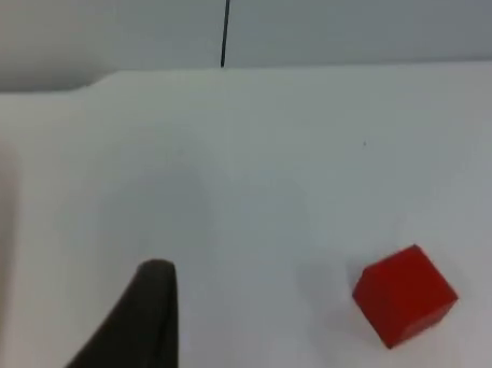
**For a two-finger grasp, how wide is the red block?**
Looks like 0.067 meters.

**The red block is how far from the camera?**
I'd estimate 0.470 meters.

